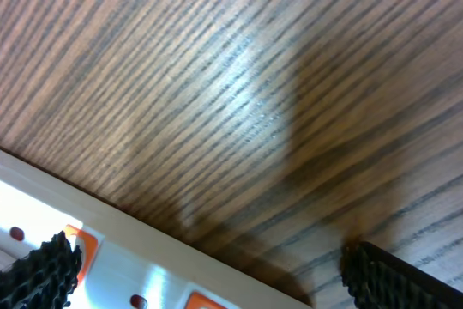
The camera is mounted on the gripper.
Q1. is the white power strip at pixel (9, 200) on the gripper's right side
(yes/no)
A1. No.

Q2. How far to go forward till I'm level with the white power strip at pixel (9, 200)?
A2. 1.8 cm.

